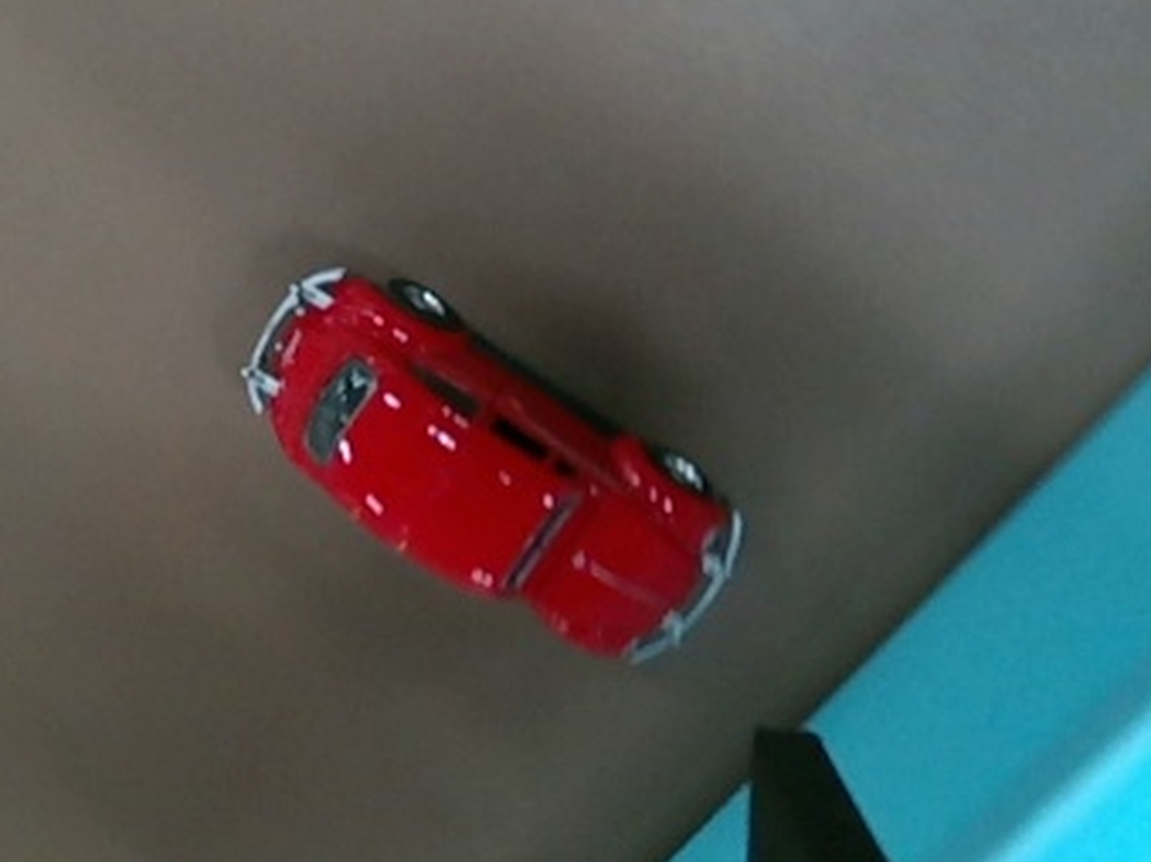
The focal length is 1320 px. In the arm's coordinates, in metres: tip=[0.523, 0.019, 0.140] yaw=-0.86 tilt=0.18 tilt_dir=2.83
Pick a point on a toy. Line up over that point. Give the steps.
Toy: pixel (494, 466)
Spot straight below the gripper: (480, 481)
Error right in the picture ≈ 0.003 m
Error up in the picture ≈ 0.003 m
Picture right, in the arm's axes = (cos(yaw), sin(yaw)) = (cos(-0.86), sin(-0.86)) = (0.652, -0.758)
Picture up, in the arm's axes = (-sin(yaw), cos(yaw)) = (0.758, 0.652)
Move = error right × picture right + error up × picture up = 0.003 × (0.652, -0.758) + 0.003 × (0.758, 0.652) = (0.004, 0.000) m
Goal = tip + move = (0.523, 0.019) + (0.004, 0.000) = (0.527, 0.019) m
Length of the move = √(0.004² + 0.000²) = 0.004 m
Lined up to begin with (within 0.02 m)? 0.004 < 0.02, so yes
